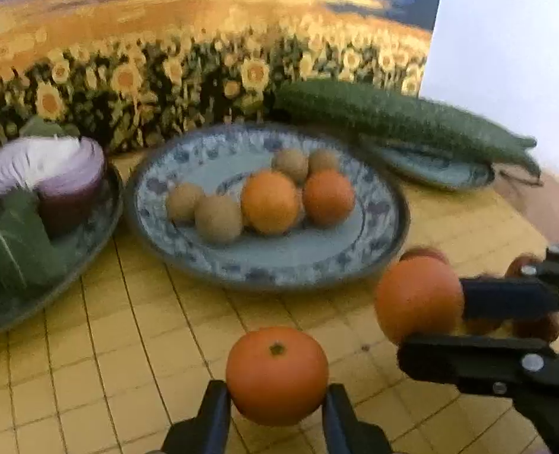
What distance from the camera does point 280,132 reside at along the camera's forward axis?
0.953 feet

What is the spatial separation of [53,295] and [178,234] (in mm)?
77

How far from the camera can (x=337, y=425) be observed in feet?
0.29

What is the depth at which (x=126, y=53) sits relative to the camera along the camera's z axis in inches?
9.41

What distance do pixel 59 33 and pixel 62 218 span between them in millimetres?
148

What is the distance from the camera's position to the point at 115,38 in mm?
227

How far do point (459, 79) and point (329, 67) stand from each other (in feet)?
0.60

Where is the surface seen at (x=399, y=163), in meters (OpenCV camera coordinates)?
(0.094, -0.053, 0.277)

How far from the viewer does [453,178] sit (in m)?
0.30

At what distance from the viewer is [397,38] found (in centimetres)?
34.2

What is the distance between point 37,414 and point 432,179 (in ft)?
0.98

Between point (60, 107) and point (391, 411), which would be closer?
point (391, 411)

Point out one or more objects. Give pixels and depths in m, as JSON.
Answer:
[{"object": "yellow grid mat", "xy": [63, 381], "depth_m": 0.129}, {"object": "stemmed orange", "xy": [278, 374], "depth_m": 0.100}]

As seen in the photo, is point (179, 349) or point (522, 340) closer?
point (522, 340)

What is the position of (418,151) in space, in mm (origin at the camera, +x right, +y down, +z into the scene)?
(131, -77, 328)

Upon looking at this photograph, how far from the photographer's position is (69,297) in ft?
0.54

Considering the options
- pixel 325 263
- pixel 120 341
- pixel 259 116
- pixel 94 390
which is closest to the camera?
pixel 94 390

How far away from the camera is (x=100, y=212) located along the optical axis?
0.655 feet
